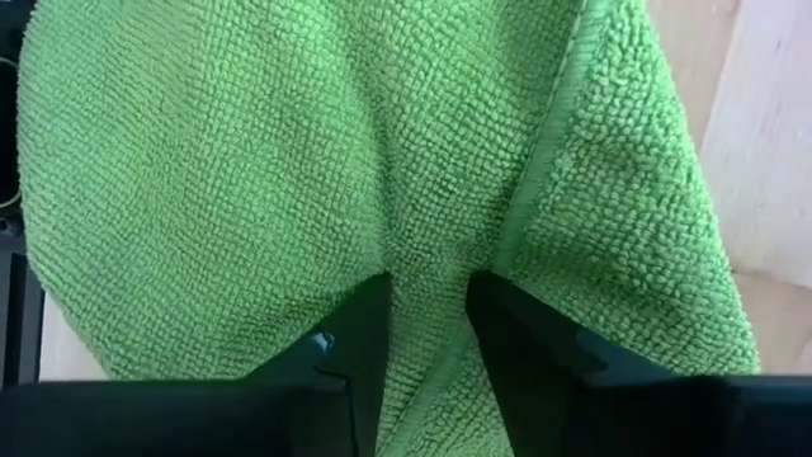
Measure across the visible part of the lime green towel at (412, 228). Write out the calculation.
True size ≈ 16.4 cm
Endpoints: (26, 228), (717, 228)
Apparent size = 717 - 26 = 691 px
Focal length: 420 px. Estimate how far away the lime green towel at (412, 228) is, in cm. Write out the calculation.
Distance from the camera = focal length * true size / apparent size = 420 * 16.4 / 691 = 10.0 cm
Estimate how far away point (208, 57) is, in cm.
10.1
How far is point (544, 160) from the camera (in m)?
0.090
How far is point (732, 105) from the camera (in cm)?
9.9
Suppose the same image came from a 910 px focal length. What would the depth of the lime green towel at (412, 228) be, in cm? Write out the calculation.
Distance from the camera = focal length * true size / apparent size = 910 * 16.4 / 691 = 21.6 cm
